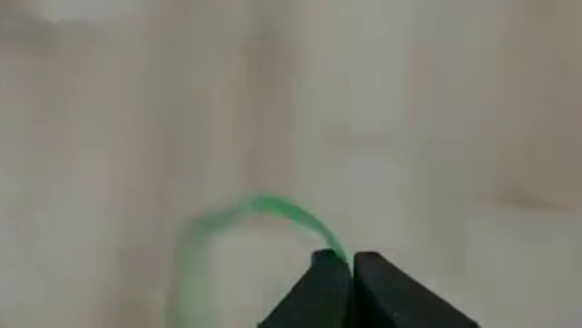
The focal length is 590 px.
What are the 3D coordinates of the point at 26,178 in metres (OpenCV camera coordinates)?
(-0.119, 0.007, 0.264)

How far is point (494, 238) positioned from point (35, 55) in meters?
0.230

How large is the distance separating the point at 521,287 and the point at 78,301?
0.587 ft

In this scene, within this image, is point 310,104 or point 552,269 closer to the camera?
point 552,269

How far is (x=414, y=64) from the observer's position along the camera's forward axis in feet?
0.887

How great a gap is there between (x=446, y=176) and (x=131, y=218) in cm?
13.6

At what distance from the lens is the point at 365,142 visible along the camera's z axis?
0.258 metres

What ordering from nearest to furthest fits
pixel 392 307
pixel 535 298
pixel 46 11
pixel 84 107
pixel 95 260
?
pixel 392 307, pixel 535 298, pixel 95 260, pixel 84 107, pixel 46 11

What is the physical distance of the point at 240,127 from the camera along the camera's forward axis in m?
0.265

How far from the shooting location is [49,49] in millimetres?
289

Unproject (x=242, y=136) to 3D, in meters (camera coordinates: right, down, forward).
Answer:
(-0.022, -0.012, 0.264)

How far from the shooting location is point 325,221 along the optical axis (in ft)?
0.807

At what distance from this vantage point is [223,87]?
27.3 cm

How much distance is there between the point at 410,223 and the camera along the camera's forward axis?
0.796 feet

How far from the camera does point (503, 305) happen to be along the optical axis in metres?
0.227

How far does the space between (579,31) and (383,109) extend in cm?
9.9

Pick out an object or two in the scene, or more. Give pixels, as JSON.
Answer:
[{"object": "green rubber band", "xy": [211, 249]}]

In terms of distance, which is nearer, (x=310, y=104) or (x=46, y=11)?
(x=310, y=104)
